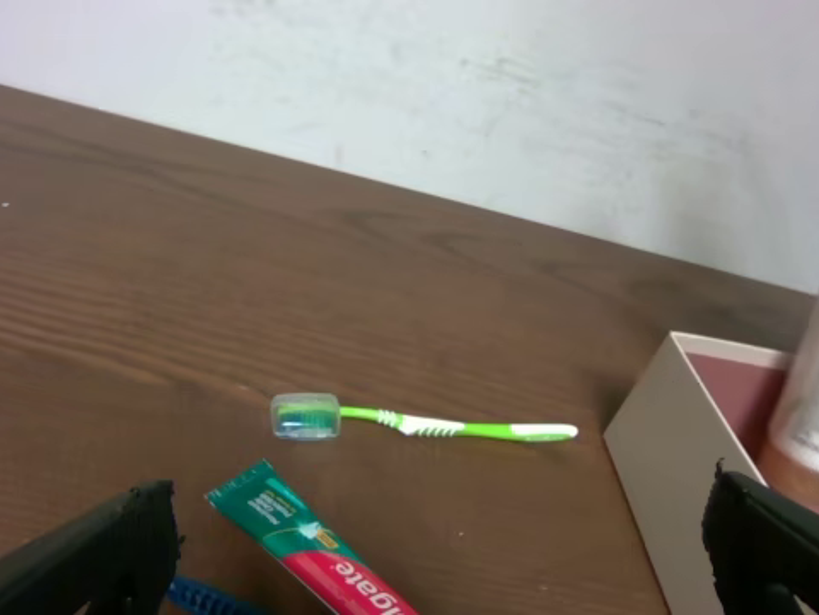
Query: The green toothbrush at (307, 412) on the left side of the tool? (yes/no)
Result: Yes.
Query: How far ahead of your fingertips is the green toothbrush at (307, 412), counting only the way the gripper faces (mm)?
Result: About 179mm along the axis.
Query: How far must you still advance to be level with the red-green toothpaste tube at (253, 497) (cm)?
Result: The red-green toothpaste tube at (253, 497): 12.2cm.
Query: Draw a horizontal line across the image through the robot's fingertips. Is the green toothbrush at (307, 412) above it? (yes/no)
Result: Yes.
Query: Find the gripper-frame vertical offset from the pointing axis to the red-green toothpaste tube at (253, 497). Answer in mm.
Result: The gripper should go 120mm down.
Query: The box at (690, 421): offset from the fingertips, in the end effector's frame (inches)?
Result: Move 5.4in to the right, 4.3in down and 6.5in forward.
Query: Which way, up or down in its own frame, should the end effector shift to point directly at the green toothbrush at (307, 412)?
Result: Move the gripper down.
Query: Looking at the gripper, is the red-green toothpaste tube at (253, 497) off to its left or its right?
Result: It's left for the red-green toothpaste tube at (253, 497).
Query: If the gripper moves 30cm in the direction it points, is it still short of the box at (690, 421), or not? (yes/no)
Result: No.
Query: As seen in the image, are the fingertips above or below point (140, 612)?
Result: The fingertips appear above point (140, 612) in the image.
